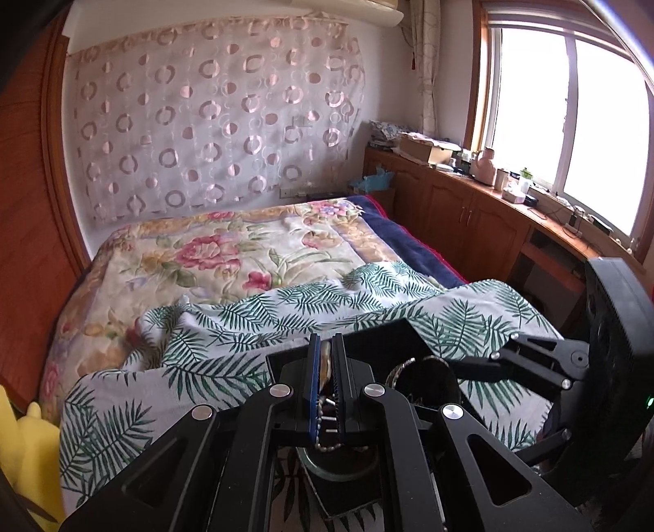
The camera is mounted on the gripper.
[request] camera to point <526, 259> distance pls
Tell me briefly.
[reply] Close to 43.0 inches.
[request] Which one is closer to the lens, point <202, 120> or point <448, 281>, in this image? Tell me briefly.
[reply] That would be point <448, 281>.
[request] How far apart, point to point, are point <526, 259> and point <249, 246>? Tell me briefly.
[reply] About 56.6 inches apart.
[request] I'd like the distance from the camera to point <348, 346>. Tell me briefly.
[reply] Roughly 7.9 inches.
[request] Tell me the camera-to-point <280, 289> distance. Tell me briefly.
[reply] 28.4 inches or so.
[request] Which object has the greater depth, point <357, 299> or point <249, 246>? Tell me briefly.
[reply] That would be point <249, 246>.
